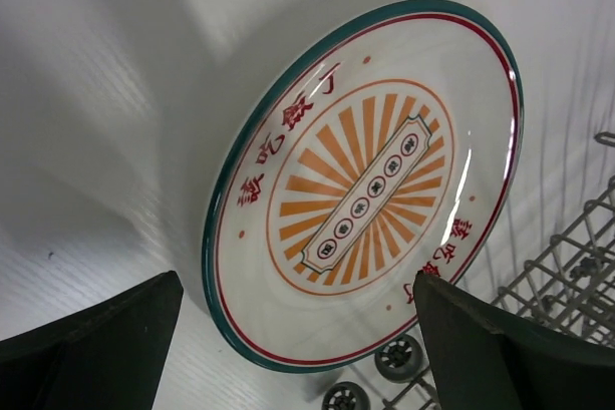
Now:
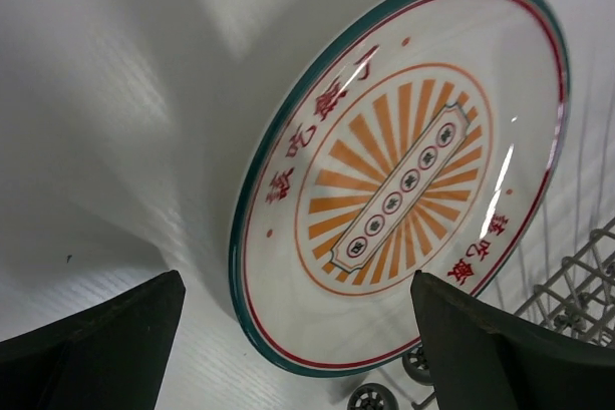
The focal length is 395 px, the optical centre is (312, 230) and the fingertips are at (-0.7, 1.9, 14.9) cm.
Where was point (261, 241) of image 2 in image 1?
[233, 241]
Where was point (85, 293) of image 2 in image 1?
[66, 289]
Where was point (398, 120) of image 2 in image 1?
[364, 131]
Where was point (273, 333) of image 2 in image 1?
[246, 330]
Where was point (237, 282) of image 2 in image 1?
[210, 279]
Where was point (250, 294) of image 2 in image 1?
[223, 291]
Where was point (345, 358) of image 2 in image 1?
[319, 355]
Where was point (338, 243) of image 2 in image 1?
[308, 245]
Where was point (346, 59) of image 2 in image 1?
[310, 75]
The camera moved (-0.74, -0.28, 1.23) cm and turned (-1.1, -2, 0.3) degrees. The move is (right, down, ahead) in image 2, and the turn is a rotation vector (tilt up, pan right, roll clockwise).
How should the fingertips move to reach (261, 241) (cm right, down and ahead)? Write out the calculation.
Same point in image 1: (233, 241)
Lens distortion: small
With the camera's turn undone = (233, 241) rotated by (1.1, 2, -0.3) degrees = (247, 234)
Shift in x = 247 - 261 = -14 px
Pixels from centre = 247 - 312 = -65 px
Depth = (focal length × move right - pixels from centre × move ahead) / shift = (395 × (-0.74) - (-65) × 1.23) / (-14) = (-292.3 - (-79.95)) / (-14) = -212.35 / (-14) = 15.2 cm
Right of the camera = (x - centre x) × depth / focal length = (261 - 312) × 15.2 / 395 = -2.0 cm
Down from the camera = (y - centre y) × depth / focal length = (241 - 230) × 15.2 / 395 = 0.4 cm
Offset = (right, down, depth) - fingertips = (-2.0, 0.4, 15.2) - (-0.7, 1.9, 14.9) = (-1.3, -1.5, 0.3) cm
Would closing now pinch that exact spot? maybe
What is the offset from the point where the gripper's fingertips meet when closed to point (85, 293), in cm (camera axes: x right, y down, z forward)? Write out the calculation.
Same point in image 1: (66, 289)
Lens distortion: small
With the camera's turn undone = (66, 289) rotated by (1.1, 2, -0.3) degrees = (86, 281)
Shift in y = 281 - 293 = -12 px
Pixels from centre = 281 - 230 = 51 px
Depth = (focal length × move down - pixels from centre × move ahead) / shift = (395 × (-0.28) - 51 × 1.23) / (-12) = (-110.6 - 62.73) / (-12) = -173.33 / (-12) = 14.4 cm
Right of the camera = (x - centre x) × depth / focal length = (85 - 312) × 14.4 / 395 = -8.3 cm
Down from the camera = (y - centre y) × depth / focal length = (293 - 230) × 14.4 / 395 = 2.3 cm
Offset = (right, down, depth) - fingertips = (-8.3, 2.3, 14.4) - (-0.7, 1.9, 14.9) = (-7.6, 0.4, -0.5) cm
Would closing now pinch that exact spot? no
